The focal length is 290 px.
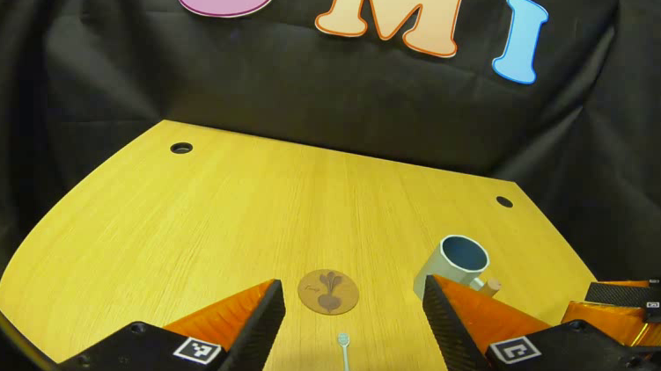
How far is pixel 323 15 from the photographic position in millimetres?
500

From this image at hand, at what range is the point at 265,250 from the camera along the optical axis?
1.333 feet

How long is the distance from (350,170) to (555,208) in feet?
2.436

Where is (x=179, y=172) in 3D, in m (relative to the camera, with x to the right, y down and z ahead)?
(-0.308, -0.023, 0.514)

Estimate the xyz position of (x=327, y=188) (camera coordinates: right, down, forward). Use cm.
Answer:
(-0.6, 0.8, 58.8)

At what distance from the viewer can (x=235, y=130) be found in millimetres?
695

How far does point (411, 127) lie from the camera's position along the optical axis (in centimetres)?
68.3

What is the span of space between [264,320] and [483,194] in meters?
0.731

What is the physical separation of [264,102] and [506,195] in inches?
28.80

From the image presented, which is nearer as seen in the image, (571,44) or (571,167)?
(571,44)

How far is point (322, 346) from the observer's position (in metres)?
0.287

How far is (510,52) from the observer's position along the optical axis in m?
0.527

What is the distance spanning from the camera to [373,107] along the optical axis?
2.132ft

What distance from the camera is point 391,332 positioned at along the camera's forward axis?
0.318m

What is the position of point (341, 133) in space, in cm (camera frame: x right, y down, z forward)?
(2.8, -14.9, 69.8)

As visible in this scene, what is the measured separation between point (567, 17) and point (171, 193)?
1.078m

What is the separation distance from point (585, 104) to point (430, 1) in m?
0.602

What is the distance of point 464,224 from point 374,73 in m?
0.436

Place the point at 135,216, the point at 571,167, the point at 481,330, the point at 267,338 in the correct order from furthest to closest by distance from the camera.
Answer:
1. the point at 571,167
2. the point at 135,216
3. the point at 267,338
4. the point at 481,330

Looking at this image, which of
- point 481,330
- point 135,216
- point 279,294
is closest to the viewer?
point 481,330

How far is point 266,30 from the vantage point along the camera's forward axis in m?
0.522

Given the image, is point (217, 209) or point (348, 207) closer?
point (217, 209)

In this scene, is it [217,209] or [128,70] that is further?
[128,70]
